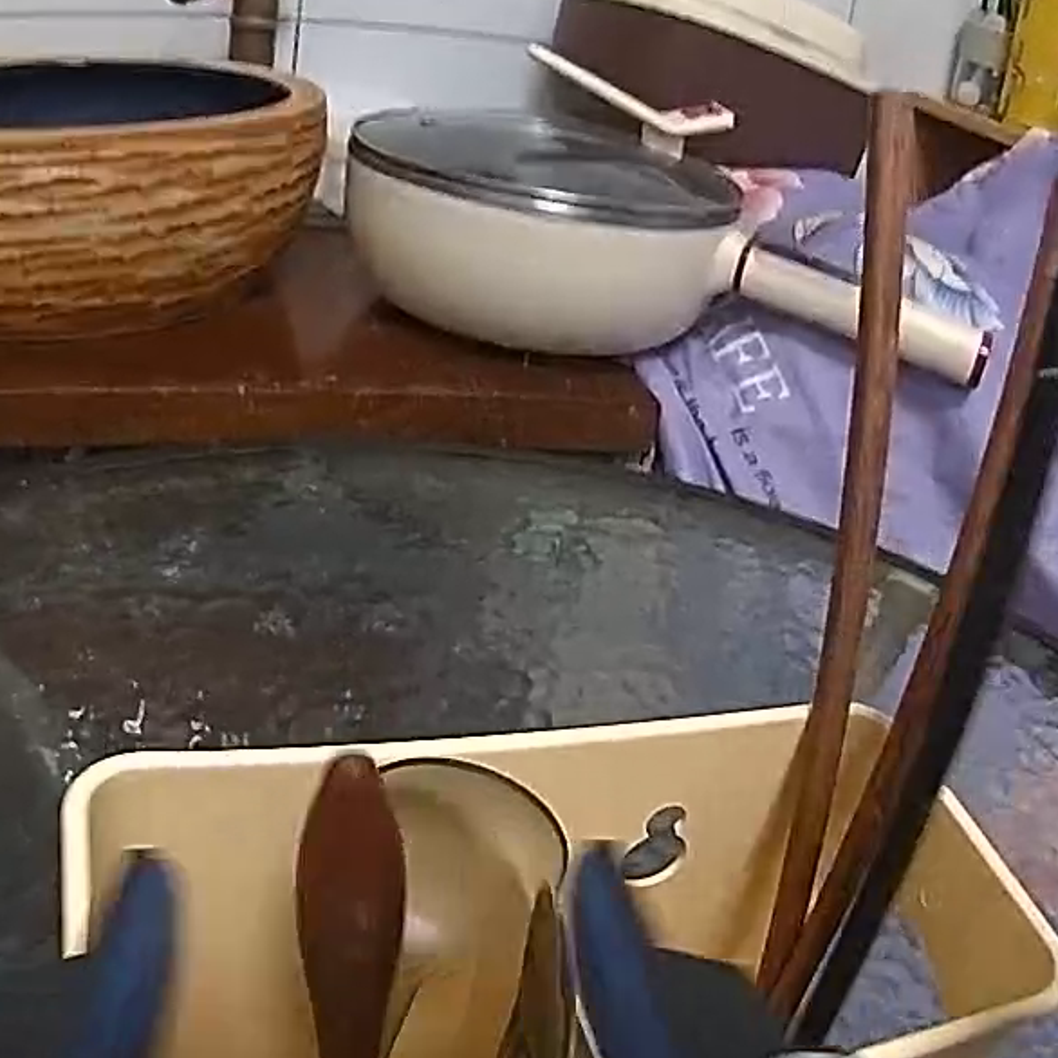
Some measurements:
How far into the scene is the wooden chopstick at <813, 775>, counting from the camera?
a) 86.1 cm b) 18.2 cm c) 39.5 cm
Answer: b
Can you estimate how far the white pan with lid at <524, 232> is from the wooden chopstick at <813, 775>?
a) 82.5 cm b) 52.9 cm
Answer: b
